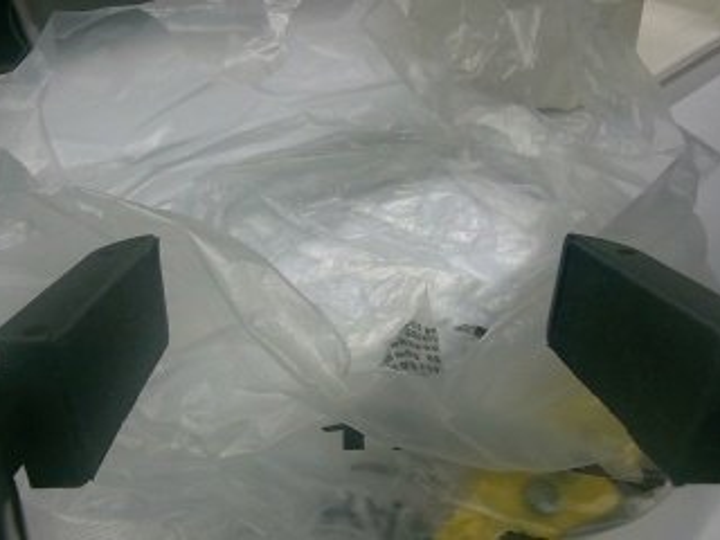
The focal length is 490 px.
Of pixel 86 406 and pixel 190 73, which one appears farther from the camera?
pixel 190 73

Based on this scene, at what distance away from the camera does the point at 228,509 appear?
0.153m

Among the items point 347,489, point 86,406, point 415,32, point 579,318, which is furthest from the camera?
point 415,32

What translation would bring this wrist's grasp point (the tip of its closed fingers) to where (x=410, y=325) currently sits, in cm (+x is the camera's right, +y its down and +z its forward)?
(1.9, 2.1, 9.5)

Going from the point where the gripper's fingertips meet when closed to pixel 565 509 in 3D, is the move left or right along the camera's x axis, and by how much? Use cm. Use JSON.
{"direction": "right", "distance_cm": 6.2}

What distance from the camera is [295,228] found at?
0.260 meters

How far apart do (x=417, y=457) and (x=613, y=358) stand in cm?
9.5

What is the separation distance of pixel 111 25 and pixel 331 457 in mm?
200

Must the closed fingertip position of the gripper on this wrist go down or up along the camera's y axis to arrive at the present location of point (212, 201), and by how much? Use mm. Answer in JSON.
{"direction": "up", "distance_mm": 39}

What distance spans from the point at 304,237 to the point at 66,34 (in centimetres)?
14.0

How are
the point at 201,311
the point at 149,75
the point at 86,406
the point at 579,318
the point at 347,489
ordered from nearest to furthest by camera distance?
1. the point at 86,406
2. the point at 579,318
3. the point at 201,311
4. the point at 347,489
5. the point at 149,75

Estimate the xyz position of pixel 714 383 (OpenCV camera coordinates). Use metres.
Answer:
(0.049, 0.016, 0.071)

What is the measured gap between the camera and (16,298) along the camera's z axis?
0.120m

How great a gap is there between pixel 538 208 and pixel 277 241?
144 millimetres

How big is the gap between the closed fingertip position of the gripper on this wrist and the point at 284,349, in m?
0.025

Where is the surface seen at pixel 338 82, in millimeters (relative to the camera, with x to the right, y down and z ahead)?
(-15, -125, 325)

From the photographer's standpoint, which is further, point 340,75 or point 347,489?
point 340,75

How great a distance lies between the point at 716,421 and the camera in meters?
0.073

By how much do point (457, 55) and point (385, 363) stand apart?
0.209 metres

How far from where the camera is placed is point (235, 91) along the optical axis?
286 mm

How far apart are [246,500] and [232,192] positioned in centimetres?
16.7

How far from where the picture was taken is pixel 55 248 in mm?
119

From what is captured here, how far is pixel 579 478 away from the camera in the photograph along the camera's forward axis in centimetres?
16.1

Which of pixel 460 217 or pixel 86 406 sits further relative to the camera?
pixel 460 217

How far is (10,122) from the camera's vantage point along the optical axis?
179mm

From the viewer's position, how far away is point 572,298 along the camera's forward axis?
101mm

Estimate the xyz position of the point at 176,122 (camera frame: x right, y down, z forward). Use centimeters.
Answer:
(-10.3, -8.3, 26.7)
